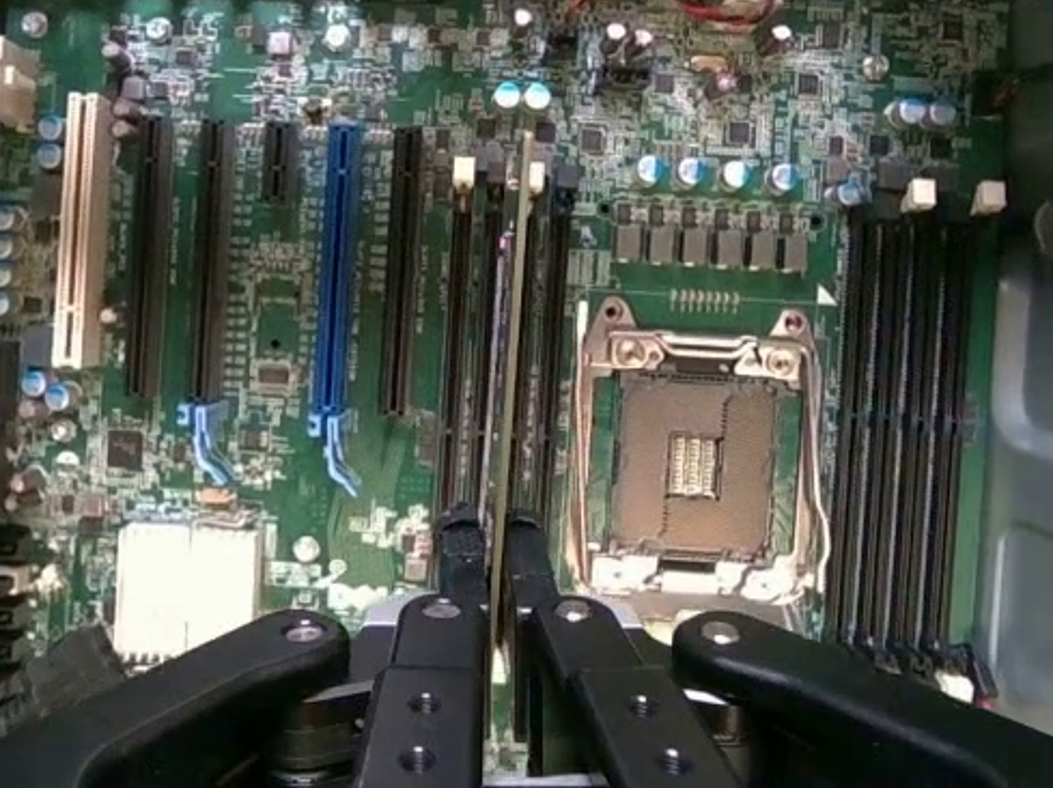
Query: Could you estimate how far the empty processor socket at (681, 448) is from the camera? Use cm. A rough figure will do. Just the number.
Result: 27
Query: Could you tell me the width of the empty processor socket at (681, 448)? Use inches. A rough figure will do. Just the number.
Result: 2
